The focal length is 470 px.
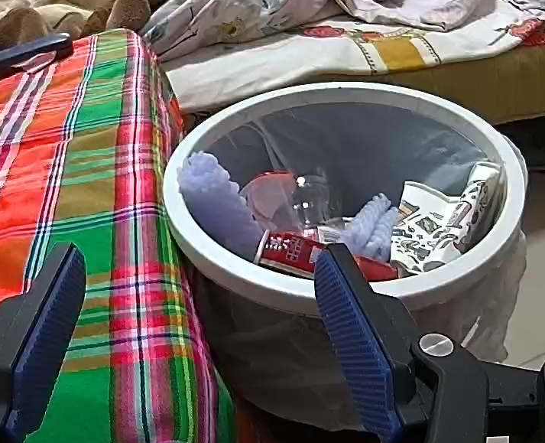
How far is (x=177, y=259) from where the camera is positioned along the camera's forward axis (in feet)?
0.85

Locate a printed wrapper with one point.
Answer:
[439, 219]

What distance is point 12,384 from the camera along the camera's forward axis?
0.07 metres

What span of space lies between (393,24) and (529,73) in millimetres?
298

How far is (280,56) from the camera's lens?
75.5 centimetres

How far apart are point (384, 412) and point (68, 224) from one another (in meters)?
0.25

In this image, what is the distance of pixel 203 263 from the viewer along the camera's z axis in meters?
0.24

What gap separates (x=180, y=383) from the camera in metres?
0.19

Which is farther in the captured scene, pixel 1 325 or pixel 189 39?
pixel 189 39

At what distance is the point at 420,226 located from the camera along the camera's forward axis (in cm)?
30.6

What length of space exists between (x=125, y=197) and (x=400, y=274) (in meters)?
0.18

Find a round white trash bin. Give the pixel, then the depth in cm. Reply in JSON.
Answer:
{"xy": [199, 235], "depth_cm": 25.3}

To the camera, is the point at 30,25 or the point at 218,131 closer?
the point at 218,131

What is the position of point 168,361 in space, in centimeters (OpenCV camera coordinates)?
(-4.4, 6.3, 20.0)

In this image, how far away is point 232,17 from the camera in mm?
779

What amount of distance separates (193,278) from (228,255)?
3.3cm

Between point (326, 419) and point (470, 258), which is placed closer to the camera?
point (470, 258)

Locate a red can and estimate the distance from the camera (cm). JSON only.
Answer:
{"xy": [287, 248], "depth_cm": 26.1}

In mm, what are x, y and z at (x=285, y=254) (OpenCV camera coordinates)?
(7, 18, 258)

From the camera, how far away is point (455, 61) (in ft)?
2.49
